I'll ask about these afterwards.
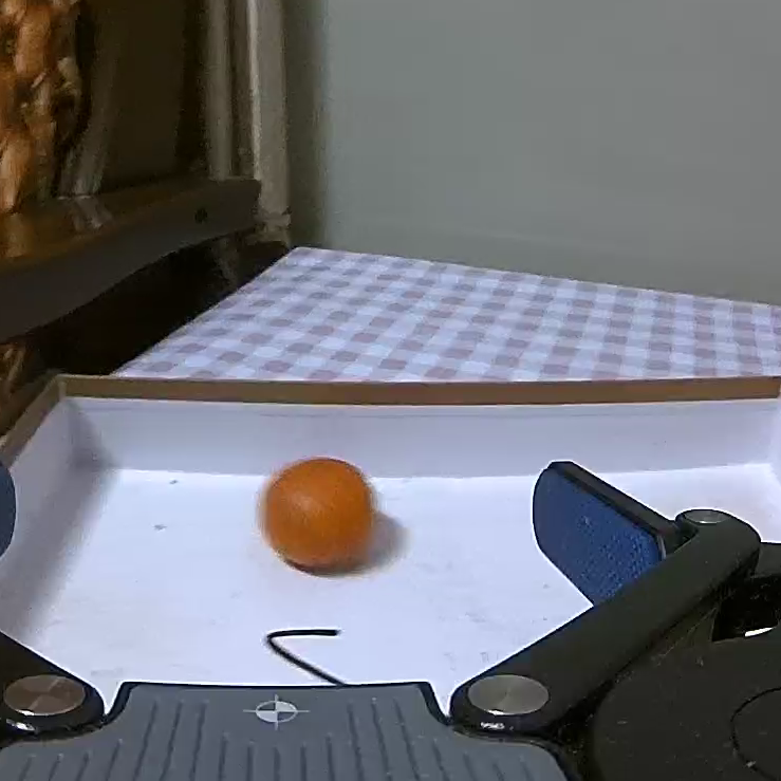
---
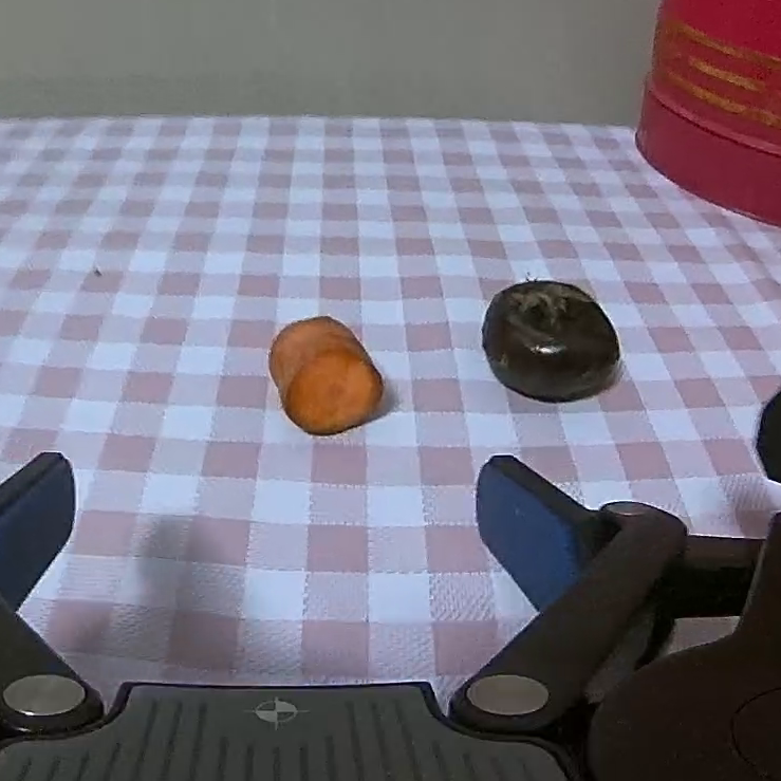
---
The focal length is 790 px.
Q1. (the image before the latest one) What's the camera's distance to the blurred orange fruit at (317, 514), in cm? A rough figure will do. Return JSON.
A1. {"answer_cm": 26}

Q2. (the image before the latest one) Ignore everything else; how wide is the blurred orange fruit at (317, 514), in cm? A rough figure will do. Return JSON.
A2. {"answer_cm": 4}

